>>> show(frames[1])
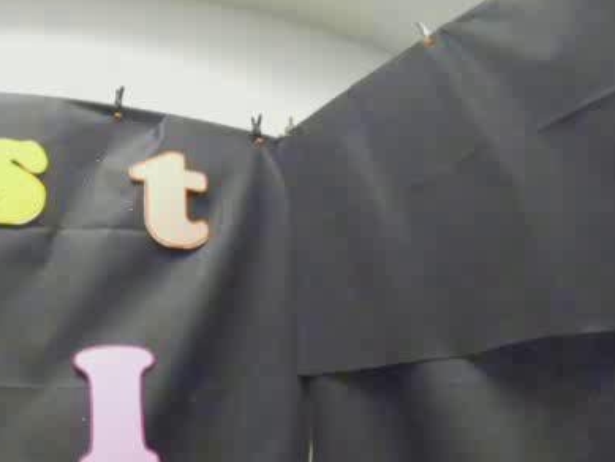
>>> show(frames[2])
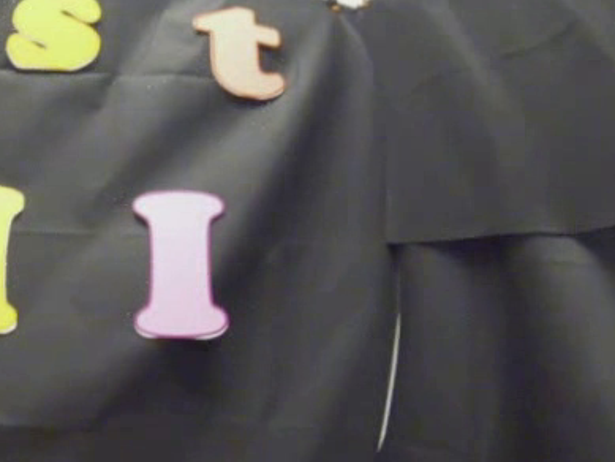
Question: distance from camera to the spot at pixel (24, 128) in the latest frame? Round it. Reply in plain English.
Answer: It's roughly 33 inches from the lens.

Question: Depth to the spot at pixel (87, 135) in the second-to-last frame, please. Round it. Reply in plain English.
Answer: Roughly 47 inches from the viewpoint.

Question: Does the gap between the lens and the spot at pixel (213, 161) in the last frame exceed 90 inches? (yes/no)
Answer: no

